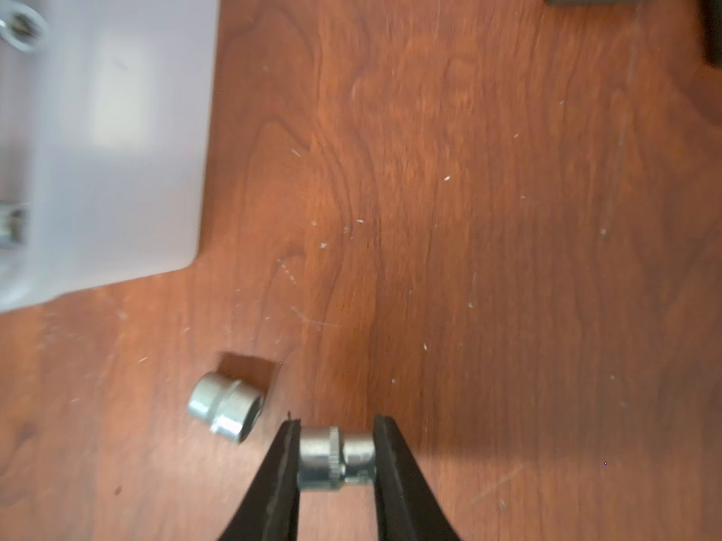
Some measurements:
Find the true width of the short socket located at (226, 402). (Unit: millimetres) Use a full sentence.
Side to side, the width of the short socket located at (226, 402) is about 25 mm.
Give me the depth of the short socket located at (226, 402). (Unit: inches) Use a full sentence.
The camera is separated from the short socket located at (226, 402) by 4.3 in.
